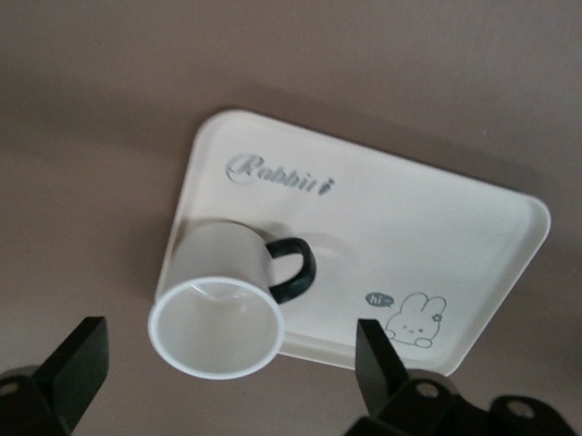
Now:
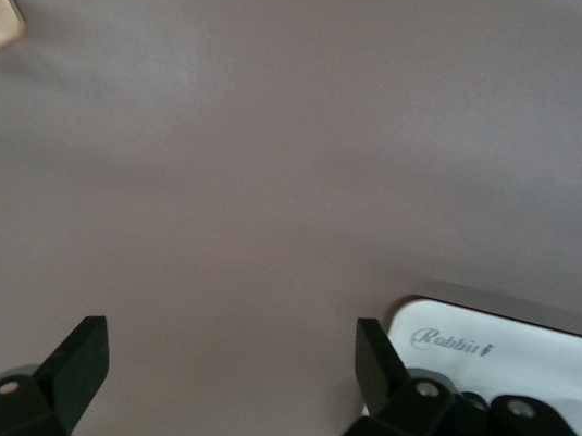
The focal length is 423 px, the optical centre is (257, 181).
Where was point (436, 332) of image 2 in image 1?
[260, 160]
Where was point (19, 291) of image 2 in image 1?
out of view
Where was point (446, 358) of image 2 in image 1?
[273, 195]
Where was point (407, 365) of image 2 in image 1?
[222, 204]
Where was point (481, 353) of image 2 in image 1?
[319, 191]
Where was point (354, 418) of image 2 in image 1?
[158, 269]
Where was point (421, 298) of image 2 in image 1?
[236, 109]
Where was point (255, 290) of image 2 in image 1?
out of view
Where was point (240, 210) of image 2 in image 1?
out of view
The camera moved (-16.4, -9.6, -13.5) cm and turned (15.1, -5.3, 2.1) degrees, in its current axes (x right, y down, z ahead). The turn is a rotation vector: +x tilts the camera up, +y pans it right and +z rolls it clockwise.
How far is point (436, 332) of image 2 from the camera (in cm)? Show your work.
In image 1: (260, 160)
Lens distortion: small
Corrected for the turn = (260, 160) rotated by (-15.1, 5.3, -2.1) degrees = (301, 272)
Disparity in x = 301 − 436 = -135 px
Pixels from centre = 301 − 257 = 44 px
Depth = (focal length × move right − pixels from centre × move ahead) ÷ disparity = (423 × (-16.4) − 44 × (-13.5)) ÷ (-135) = (-6937.2 − (-594)) ÷ (-135) = -6343.2 ÷ (-135) = 47.0 cm
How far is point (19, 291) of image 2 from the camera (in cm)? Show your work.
In image 1: out of view, so can't triangulate
Depth ≈ 49.4 cm
